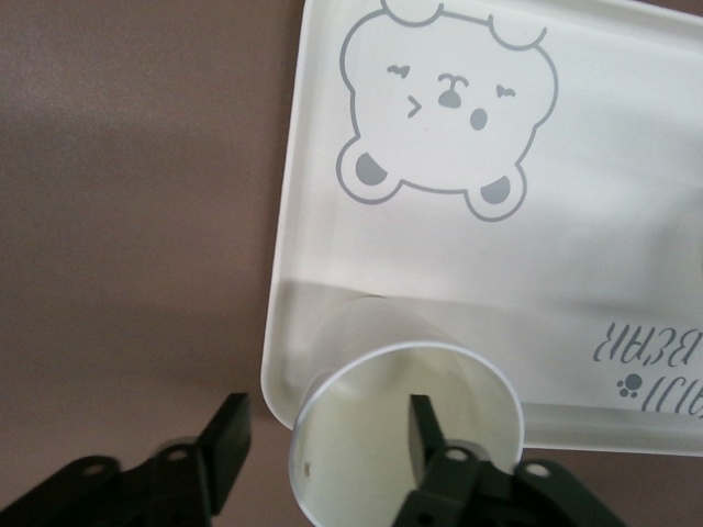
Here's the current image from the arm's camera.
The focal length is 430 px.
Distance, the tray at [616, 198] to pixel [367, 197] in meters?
approximately 0.129m
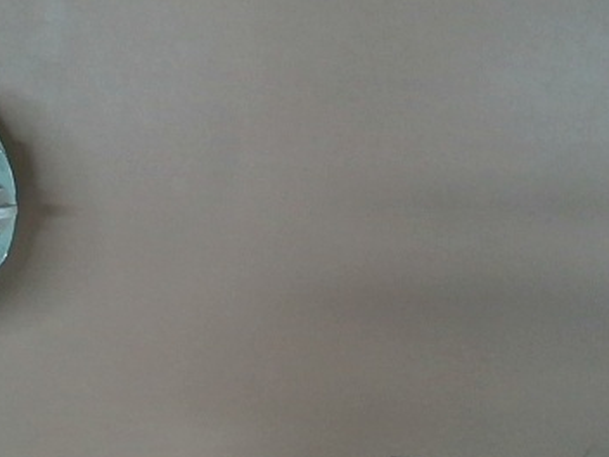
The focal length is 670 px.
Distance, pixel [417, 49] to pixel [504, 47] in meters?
approximately 0.079m
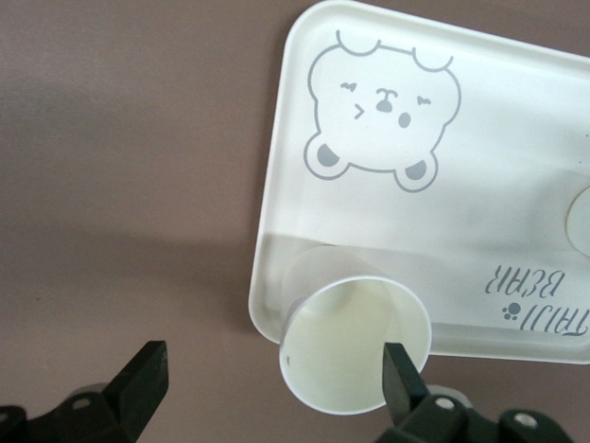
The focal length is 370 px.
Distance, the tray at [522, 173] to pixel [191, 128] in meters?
approximately 0.230m
